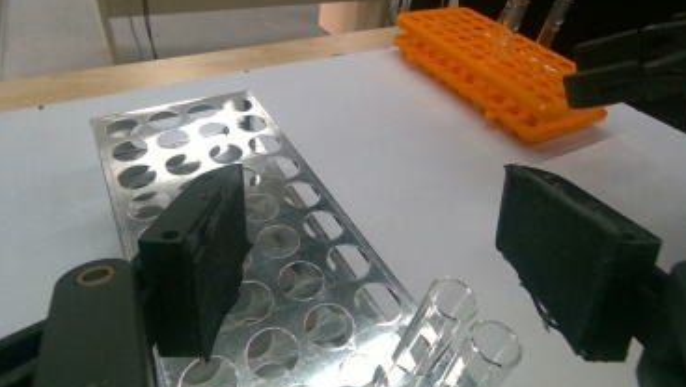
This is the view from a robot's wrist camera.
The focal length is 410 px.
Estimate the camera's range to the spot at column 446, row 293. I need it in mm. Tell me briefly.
Around 127 mm.

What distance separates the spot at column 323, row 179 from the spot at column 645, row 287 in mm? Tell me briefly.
Looks like 268 mm.

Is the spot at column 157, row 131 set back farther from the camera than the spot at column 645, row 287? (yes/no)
yes

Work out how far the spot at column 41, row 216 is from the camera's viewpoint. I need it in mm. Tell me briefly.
About 268 mm.

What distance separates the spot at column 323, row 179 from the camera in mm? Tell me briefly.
331 mm or so.

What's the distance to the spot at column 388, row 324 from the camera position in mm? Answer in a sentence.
I'd say 161 mm.

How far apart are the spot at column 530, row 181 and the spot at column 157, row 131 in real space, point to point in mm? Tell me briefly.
Somewhere around 208 mm.

